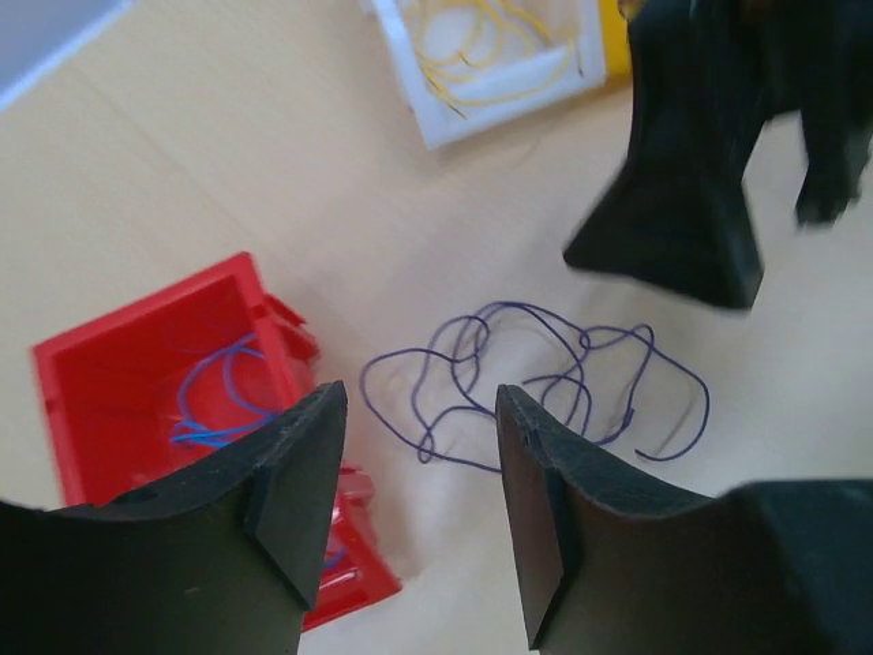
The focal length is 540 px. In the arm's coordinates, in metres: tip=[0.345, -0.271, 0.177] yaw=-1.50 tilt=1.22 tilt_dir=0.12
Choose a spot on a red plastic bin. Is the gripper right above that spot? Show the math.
Red plastic bin: at (111, 374)
Going straight down, the gripper lands at: (463, 455)
Error right in the picture ~ -0.190 m
Error up in the picture ~ 0.041 m
Picture right, in the arm's axes = (cos(yaw), sin(yaw)) = (cos(-1.50), sin(-1.50)) = (0.071, -0.997)
Picture up, in the arm's axes = (-sin(yaw), cos(yaw)) = (0.997, 0.071)
Move = error right * picture right + error up * picture up = -0.190 * (0.071, -0.997) + 0.041 * (0.997, 0.071) = (0.027, 0.192) m
Goal = tip + move = (0.345, -0.271) + (0.027, 0.192) = (0.372, -0.079) m
Distance to move = sqrt(0.027**2 + 0.192**2) = 0.194 m
Lined up (within 0.02 m)? 0.194 >= 0.02, so no
